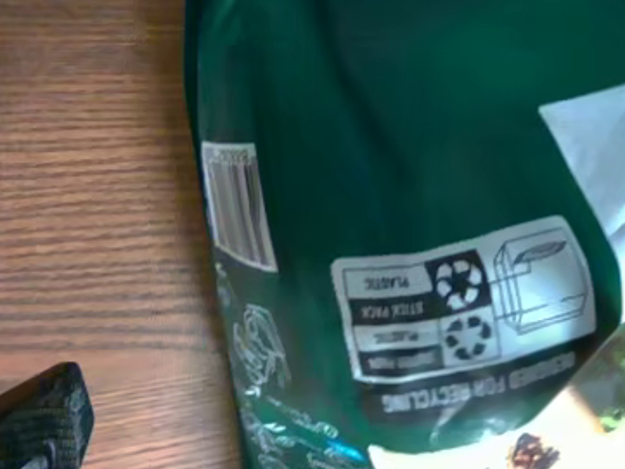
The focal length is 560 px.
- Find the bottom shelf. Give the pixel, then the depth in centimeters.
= not found
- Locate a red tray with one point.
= no red tray in view
